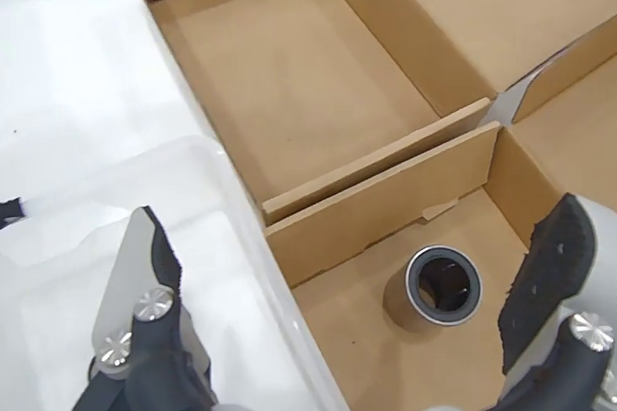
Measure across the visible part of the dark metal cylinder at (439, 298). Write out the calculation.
Physical size ≈ 4.9 cm
Edges: (405, 265), (463, 322)
Apparent size = sqrt((463 - 405)^2 + (322 - 265)^2) = 81 px
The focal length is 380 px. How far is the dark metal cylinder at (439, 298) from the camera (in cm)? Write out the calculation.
Depth = focal length * physical size / apparent size = 380 * 4.9 / 81 = 23.0 cm
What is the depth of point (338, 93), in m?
0.368
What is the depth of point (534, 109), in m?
0.277
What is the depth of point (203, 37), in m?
0.383
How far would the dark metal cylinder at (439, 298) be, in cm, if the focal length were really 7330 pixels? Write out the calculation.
Depth = focal length * physical size / apparent size = 7330 * 4.9 / 81 = 443.4 cm
